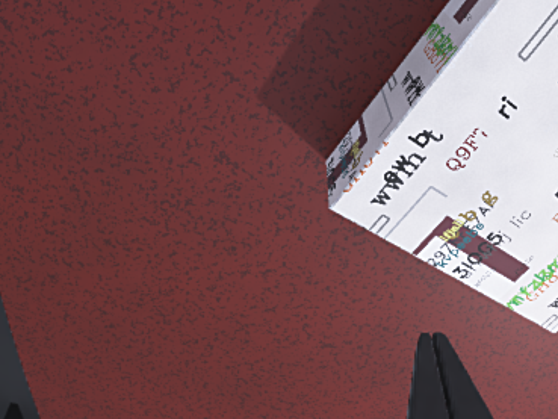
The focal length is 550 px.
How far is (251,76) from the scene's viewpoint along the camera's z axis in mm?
244

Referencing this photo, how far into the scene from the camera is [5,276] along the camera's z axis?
0.323 metres

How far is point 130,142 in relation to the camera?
266 millimetres

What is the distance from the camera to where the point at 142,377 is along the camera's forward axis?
37.0 cm

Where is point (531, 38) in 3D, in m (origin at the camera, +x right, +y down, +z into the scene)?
(0.095, -0.064, 0.185)

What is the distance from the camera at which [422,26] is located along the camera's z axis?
0.745ft

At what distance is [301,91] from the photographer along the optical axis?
24.8cm

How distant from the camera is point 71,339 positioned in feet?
1.156

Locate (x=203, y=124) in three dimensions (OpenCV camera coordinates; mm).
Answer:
(-36, -40, 259)

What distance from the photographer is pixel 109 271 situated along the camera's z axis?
0.315 metres

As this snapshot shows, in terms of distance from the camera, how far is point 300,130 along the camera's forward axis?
259mm

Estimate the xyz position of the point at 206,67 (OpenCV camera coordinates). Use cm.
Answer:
(-3.3, -6.4, 24.3)
